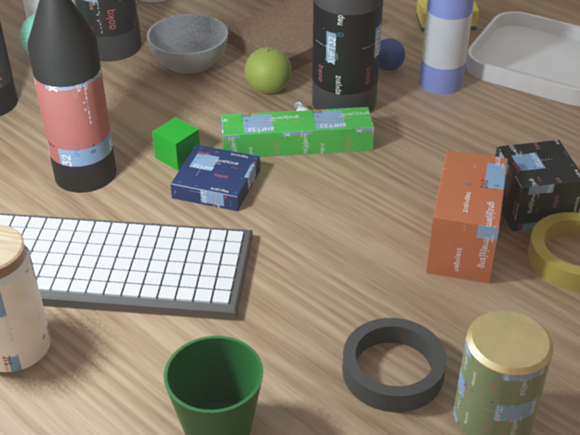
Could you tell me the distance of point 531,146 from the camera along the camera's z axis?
43.44 inches

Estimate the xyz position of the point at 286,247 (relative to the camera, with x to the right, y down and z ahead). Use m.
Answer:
(-0.004, 0.034, 1.069)

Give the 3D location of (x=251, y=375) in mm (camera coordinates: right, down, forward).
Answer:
(-34, 143, 857)

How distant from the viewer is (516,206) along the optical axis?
41.93 inches

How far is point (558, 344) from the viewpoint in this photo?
3.144 feet

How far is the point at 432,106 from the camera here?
128.4cm

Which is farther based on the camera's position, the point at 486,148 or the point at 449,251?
the point at 486,148

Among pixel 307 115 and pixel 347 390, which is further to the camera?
pixel 307 115

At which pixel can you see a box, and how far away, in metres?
(538,183), 1.052 metres

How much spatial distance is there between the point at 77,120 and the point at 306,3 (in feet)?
1.68

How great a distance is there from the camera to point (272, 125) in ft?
3.90

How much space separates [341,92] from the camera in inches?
48.56

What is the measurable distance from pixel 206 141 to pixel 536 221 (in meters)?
0.43

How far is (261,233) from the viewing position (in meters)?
1.09

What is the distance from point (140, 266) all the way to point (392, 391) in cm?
31.2

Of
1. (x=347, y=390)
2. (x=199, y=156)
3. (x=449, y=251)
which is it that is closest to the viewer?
(x=347, y=390)

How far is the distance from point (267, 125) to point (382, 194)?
171 millimetres

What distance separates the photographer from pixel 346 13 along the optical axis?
1.16 metres
